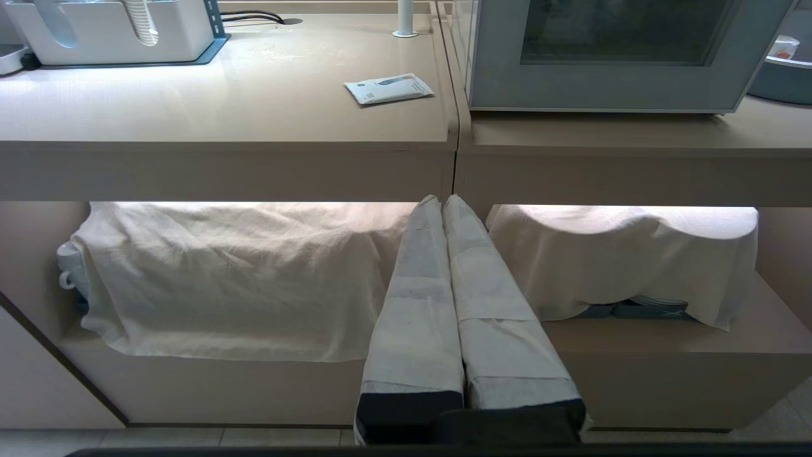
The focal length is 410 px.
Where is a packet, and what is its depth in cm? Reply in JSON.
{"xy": [404, 86], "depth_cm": 66.8}
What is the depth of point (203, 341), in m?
0.888
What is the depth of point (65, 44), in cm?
73.4
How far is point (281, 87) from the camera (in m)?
0.687
